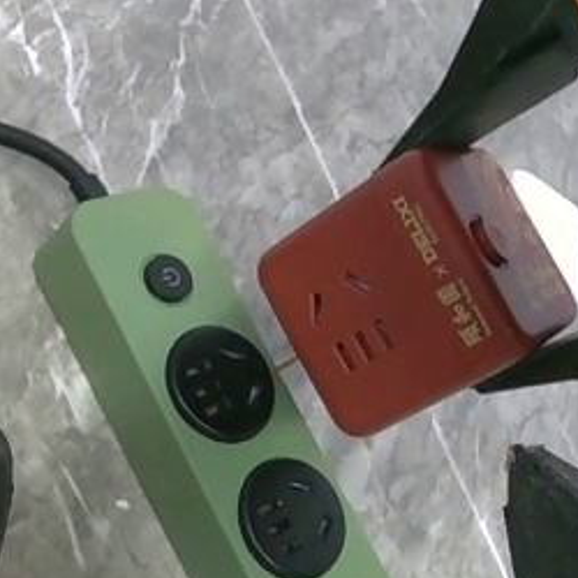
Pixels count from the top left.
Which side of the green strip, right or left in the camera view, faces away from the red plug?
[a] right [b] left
[b]
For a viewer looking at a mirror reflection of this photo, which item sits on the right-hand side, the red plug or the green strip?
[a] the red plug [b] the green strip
[b]
